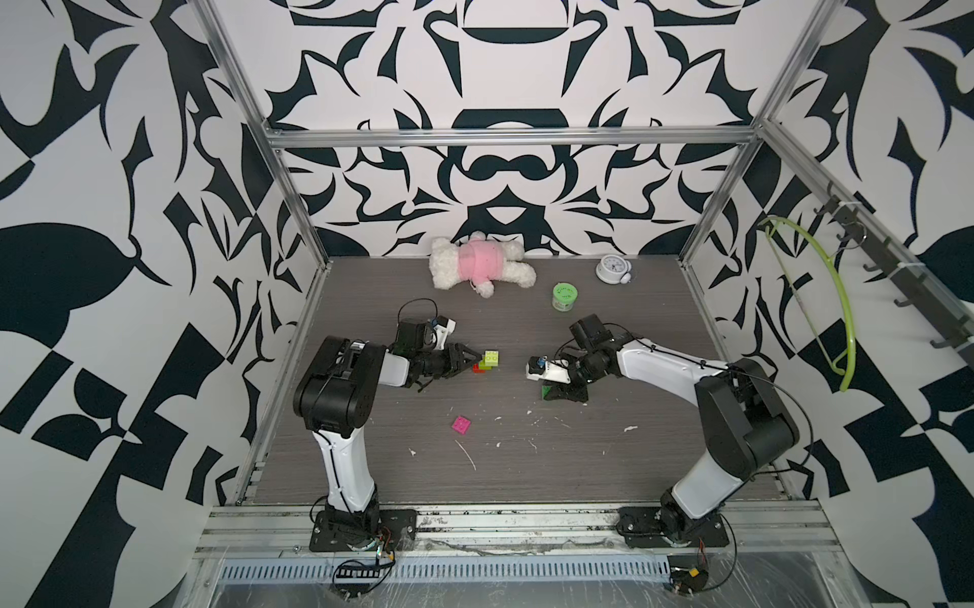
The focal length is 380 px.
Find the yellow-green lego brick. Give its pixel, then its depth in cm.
(490, 359), 93.8 cm
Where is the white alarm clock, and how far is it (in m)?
(613, 268), 1.160 m
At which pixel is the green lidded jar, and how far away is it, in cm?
(565, 293), 108.5 cm
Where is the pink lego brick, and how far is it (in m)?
(460, 424), 0.871 m
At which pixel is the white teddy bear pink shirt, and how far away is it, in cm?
(481, 262), 109.9 cm
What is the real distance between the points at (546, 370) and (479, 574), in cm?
39.6
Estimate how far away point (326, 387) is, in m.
0.494
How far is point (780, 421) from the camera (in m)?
0.488
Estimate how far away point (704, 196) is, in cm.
110.4
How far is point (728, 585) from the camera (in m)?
0.702
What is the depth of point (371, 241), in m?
1.223
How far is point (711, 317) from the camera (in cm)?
115.1
